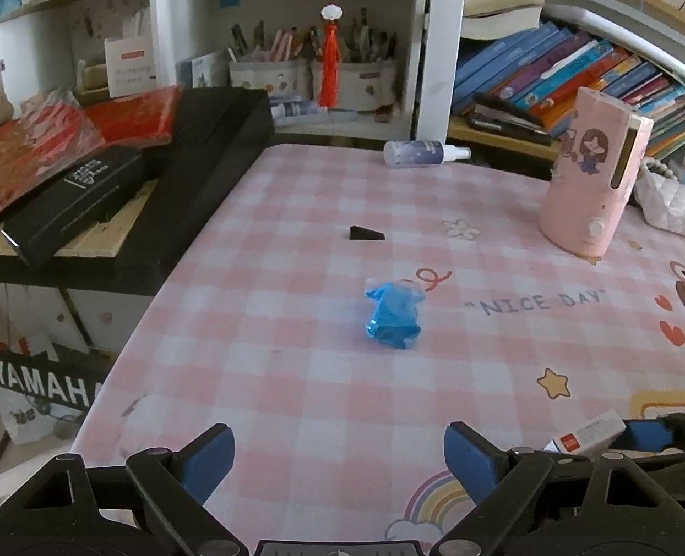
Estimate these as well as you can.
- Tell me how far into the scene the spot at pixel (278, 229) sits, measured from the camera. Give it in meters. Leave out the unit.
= 0.377
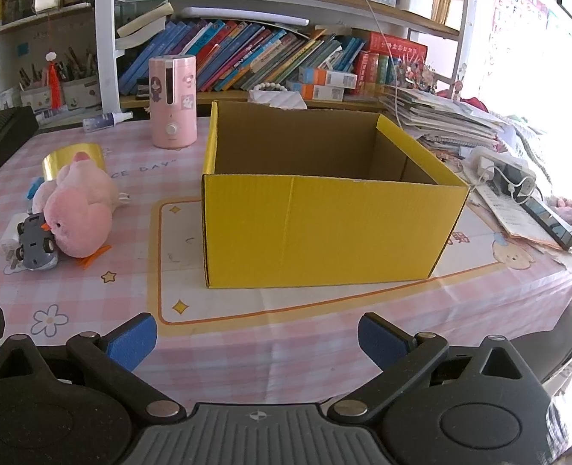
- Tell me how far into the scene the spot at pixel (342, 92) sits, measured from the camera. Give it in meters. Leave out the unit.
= 0.784
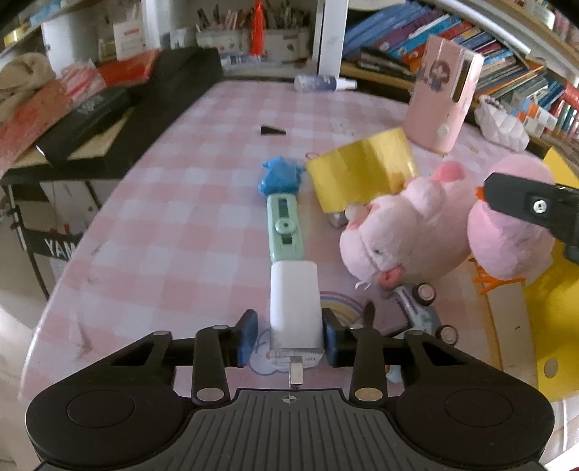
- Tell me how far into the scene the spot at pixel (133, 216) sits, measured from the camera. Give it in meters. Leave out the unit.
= 0.223
